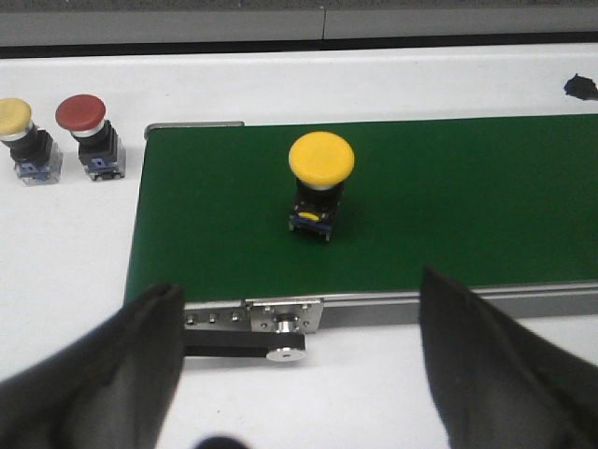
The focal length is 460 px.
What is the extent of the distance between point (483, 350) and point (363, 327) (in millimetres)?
281

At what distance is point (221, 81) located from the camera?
1.636 feet

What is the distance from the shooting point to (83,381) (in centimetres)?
6.9

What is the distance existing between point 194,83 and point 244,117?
7.3 centimetres

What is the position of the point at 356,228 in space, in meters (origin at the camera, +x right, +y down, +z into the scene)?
(0.040, 0.018, 0.326)

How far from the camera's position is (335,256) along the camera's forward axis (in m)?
0.313

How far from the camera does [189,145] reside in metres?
0.362

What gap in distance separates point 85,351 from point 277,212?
256 mm

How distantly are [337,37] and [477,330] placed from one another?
48.9 cm

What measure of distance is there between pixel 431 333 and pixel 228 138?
0.936 ft

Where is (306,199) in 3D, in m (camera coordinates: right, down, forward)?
(0.004, -0.002, 0.289)

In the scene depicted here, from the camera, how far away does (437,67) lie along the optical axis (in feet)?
1.703

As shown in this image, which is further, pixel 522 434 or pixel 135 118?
pixel 135 118

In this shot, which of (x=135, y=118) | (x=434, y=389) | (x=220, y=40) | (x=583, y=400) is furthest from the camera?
(x=220, y=40)

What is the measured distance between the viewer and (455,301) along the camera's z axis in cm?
10.0

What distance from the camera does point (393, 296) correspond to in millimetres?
304

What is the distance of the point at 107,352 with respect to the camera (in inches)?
3.04

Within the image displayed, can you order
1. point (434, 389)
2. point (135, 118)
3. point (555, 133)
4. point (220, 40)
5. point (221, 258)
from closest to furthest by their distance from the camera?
1. point (434, 389)
2. point (221, 258)
3. point (555, 133)
4. point (135, 118)
5. point (220, 40)

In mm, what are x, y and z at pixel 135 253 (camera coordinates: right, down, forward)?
(-112, 34, 313)

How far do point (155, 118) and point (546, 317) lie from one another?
39.8 centimetres

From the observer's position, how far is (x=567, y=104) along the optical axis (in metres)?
0.492

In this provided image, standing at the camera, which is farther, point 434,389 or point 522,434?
point 434,389
